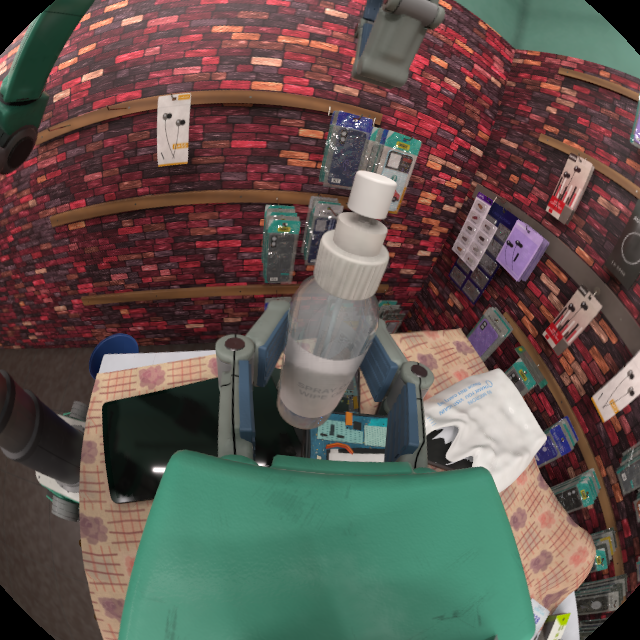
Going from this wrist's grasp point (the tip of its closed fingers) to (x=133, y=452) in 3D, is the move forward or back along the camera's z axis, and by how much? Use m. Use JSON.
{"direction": "forward", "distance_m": 0.052}

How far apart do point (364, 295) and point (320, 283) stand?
16 mm

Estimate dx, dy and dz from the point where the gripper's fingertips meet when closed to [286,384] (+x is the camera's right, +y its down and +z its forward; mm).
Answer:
(-20, 25, 1)

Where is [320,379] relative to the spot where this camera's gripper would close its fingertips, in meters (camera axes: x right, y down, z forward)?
(-0.002, 0.018, -0.018)

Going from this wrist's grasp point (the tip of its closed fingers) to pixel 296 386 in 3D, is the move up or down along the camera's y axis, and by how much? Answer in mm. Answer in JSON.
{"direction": "down", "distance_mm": 24}

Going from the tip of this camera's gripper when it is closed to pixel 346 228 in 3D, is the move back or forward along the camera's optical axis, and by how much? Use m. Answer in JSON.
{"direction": "back", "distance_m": 0.052}

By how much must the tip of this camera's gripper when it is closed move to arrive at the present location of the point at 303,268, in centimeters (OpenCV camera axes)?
(-7.1, -22.2, 89.2)

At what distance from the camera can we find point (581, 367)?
18.62 inches

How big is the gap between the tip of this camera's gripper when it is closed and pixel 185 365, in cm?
23.0

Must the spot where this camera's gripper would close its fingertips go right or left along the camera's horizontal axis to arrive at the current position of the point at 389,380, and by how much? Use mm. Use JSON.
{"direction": "right", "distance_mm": 27}

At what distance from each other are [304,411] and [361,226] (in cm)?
10.3

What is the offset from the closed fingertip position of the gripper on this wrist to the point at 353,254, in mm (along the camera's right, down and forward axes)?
(8, -30, -48)

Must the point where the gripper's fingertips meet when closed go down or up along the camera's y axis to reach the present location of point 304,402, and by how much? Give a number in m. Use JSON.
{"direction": "down", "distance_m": 0.035}

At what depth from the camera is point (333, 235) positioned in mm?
84

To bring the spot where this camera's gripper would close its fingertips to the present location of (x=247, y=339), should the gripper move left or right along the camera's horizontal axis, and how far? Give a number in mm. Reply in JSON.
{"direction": "left", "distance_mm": 30}

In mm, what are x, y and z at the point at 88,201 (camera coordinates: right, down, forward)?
(-801, -410, 529)

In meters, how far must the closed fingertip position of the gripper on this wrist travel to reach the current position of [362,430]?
0.162

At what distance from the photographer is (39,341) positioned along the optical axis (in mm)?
801

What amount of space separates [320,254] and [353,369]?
55 millimetres

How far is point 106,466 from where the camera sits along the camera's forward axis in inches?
6.18
